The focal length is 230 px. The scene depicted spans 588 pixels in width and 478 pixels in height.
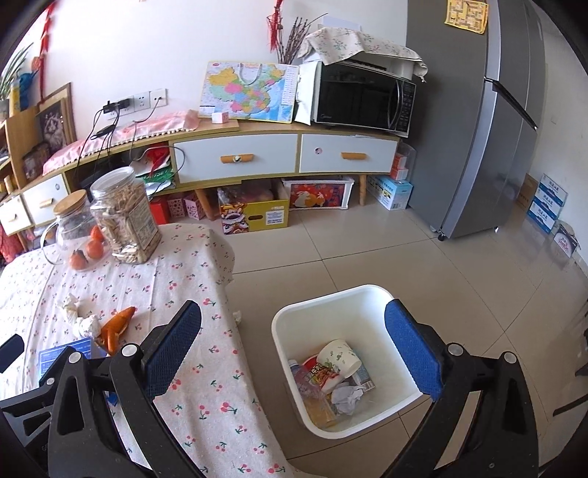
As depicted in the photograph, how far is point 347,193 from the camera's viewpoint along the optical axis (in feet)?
3.485

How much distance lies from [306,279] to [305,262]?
81 millimetres

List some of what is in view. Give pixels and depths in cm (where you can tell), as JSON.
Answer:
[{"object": "paper cup", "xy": [340, 358], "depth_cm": 43.7}, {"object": "fridge", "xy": [478, 129]}]

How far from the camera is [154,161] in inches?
29.91

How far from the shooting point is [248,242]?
0.868 m

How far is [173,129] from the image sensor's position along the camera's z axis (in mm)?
671

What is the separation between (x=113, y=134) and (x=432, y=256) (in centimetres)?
144.0

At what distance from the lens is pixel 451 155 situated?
0.792 meters

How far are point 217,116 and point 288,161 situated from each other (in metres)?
0.343

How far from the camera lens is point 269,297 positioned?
68.5 centimetres

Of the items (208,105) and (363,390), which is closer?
(363,390)

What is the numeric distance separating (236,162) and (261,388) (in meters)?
0.750

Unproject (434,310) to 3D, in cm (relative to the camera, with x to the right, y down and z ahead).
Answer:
(49.0, 24.6, 65.4)

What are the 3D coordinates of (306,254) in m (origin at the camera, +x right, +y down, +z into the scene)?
(0.046, 0.054, 0.842)

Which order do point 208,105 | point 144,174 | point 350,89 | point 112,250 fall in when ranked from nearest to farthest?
point 112,250
point 350,89
point 144,174
point 208,105

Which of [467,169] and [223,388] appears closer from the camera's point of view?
[223,388]

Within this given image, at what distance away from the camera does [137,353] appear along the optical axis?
60 mm

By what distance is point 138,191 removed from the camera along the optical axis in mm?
298
